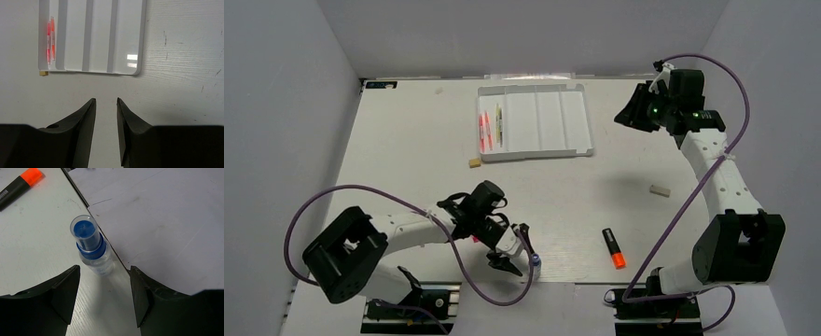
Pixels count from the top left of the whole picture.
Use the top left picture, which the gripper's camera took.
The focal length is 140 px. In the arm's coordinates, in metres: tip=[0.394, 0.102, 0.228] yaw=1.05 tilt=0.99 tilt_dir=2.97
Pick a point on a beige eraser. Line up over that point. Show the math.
Beige eraser: at (43, 73)
Where the gripper would land: (148, 94)
Gap right in the picture ≈ -0.372 m
Gap up in the picture ≈ 0.066 m
Picture right, in the arm's axes = (cos(yaw), sin(yaw)) = (cos(1.05), sin(1.05)) = (0.498, 0.867)
Picture up, in the arm's axes = (-sin(yaw), cos(yaw)) = (-0.867, 0.498)
Move = gap right × picture right + gap up × picture up = -0.372 × (0.498, 0.867) + 0.066 × (-0.867, 0.498) = (-0.242, -0.290) m
Goal = tip + move = (0.394, 0.102) + (-0.242, -0.290) = (0.152, -0.188) m
Distance to move = √((-0.242)² + (-0.290)²) = 0.378 m
Lined up before the move (within 0.02 m)? 0.378 ≥ 0.02, so no
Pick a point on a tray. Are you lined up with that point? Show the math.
Tray: at (99, 21)
Where the gripper would land: (148, 94)
Gap right in the picture ≈ -0.138 m
Gap up in the picture ≈ 0.206 m
Picture right, in the arm's axes = (cos(yaw), sin(yaw)) = (cos(1.05), sin(1.05)) = (0.498, 0.867)
Picture up, in the arm's axes = (-sin(yaw), cos(yaw)) = (-0.867, 0.498)
Move = gap right × picture right + gap up × picture up = -0.138 × (0.498, 0.867) + 0.206 × (-0.867, 0.498) = (-0.247, -0.017) m
Goal = tip + move = (0.394, 0.102) + (-0.247, -0.017) = (0.147, 0.085) m
Distance to move = √((-0.247)² + (-0.017)²) = 0.248 m
Lined up (within 0.02 m)? 0.248 ≥ 0.02, so no
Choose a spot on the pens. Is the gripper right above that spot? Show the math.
Pens: at (52, 38)
Where the gripper would land: (148, 94)
Gap right in the picture ≈ -0.334 m
Gap up in the picture ≈ 0.188 m
Picture right, in the arm's axes = (cos(yaw), sin(yaw)) = (cos(1.05), sin(1.05)) = (0.498, 0.867)
Picture up, in the arm's axes = (-sin(yaw), cos(yaw)) = (-0.867, 0.498)
Move = gap right × picture right + gap up × picture up = -0.334 × (0.498, 0.867) + 0.188 × (-0.867, 0.498) = (-0.329, -0.196) m
Goal = tip + move = (0.394, 0.102) + (-0.329, -0.196) = (0.065, -0.094) m
Distance to move = √((-0.329)² + (-0.196)²) = 0.383 m
Lined up (within 0.02 m)? 0.383 ≥ 0.02, so no
